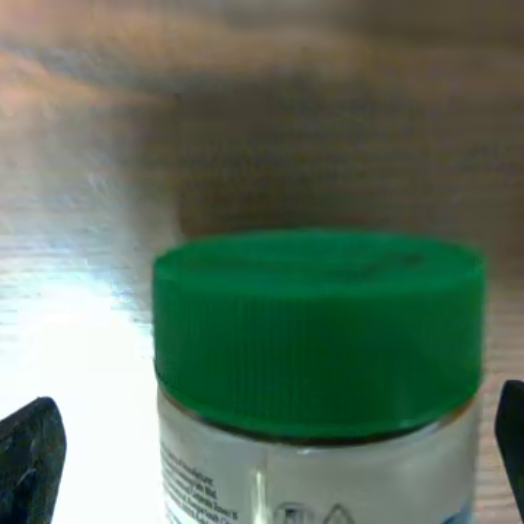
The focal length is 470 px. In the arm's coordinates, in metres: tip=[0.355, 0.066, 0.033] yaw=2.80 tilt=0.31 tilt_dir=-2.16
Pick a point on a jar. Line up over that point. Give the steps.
Jar: pixel (320, 322)
Going straight down, the gripper lands at: (268, 433)
Gap right in the image ≈ 0.005 m
Gap up in the image ≈ 0.030 m
Image right, in the arm's axes = (cos(yaw), sin(yaw)) = (cos(2.80), sin(2.80)) = (-0.942, 0.335)
Image up, in the arm's axes = (-sin(yaw), cos(yaw)) = (-0.335, -0.942)
Move = gap right × image right + gap up × image up = 0.005 × (-0.942, 0.335) + 0.030 × (-0.335, -0.942) = (-0.015, -0.027) m
New position = tip + move = (0.355, 0.066) + (-0.015, -0.027) = (0.340, 0.039) m
Length of the move = √((-0.015)² + (-0.027)²) = 0.031 m
Lined up to begin with (within 0.02 m)? 0.031 ≥ 0.02, so no
